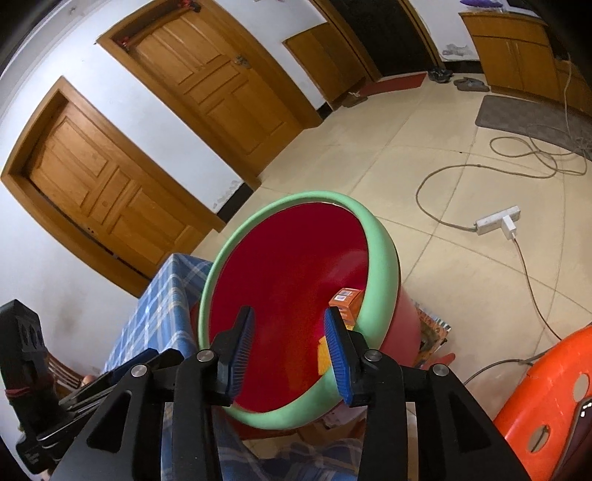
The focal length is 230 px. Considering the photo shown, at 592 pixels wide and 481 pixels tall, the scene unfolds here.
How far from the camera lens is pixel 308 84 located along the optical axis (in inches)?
68.03

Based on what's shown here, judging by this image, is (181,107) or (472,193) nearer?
(472,193)

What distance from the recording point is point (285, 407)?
0.126 m

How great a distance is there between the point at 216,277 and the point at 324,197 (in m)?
0.178

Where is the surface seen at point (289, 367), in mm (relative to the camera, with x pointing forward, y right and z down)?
(334, -2, 184)

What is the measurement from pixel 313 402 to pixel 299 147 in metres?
2.018

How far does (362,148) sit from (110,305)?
228.5 cm

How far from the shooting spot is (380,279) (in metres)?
0.131

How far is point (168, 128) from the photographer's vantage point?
4.316 feet

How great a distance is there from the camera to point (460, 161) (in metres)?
0.741

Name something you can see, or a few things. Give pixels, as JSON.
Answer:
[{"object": "power strip", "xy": [498, 222]}]

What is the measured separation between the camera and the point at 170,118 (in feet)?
4.237

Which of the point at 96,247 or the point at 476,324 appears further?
the point at 96,247

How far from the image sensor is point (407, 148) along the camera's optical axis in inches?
39.84

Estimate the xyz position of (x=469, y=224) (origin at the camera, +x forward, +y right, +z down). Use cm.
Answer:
(59.9, 60.4, -9.8)

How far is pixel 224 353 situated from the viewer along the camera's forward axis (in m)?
0.081

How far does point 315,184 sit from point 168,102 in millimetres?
1261

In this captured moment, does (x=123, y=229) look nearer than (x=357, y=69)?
Yes
